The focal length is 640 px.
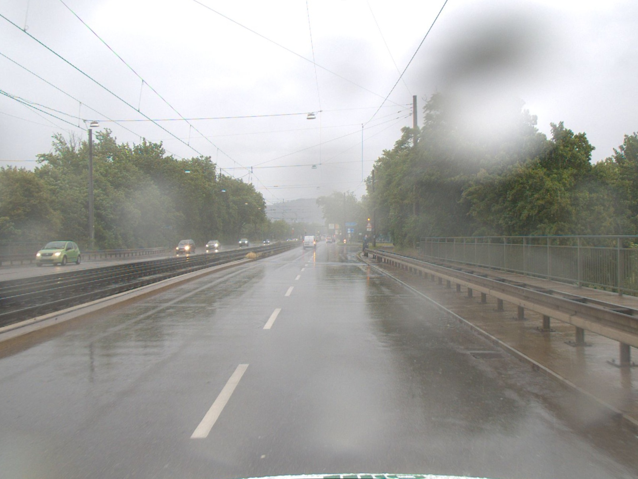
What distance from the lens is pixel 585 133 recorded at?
3899 centimetres

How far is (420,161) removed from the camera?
43425 mm

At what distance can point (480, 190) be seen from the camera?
3671 centimetres

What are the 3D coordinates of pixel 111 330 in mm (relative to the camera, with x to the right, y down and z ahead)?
(-3406, 1423, 10681)

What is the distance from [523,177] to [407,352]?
29.2 meters

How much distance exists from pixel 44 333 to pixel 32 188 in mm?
53077

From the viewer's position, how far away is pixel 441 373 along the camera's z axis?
7206mm

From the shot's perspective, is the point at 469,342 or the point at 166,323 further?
the point at 166,323

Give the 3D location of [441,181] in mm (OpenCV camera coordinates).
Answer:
(7746, -3539, 40598)

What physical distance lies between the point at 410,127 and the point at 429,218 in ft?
23.8

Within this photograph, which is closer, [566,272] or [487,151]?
[566,272]

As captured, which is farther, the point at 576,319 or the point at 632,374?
the point at 576,319

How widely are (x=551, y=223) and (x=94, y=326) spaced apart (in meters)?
27.7

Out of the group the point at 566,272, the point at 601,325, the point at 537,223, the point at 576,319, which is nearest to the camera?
the point at 601,325

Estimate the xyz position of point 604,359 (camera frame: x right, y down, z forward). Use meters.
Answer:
(3.35, 1.35, 7.46)

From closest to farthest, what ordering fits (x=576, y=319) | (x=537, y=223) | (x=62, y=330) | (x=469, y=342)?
1. (x=576, y=319)
2. (x=469, y=342)
3. (x=62, y=330)
4. (x=537, y=223)

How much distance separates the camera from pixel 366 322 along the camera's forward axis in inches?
452

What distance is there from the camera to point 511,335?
374 inches

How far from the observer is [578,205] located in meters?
36.1

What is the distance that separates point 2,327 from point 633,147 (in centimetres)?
6564

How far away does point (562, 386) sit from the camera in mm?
6545

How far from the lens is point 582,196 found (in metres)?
36.2

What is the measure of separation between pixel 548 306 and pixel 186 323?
20.0 feet
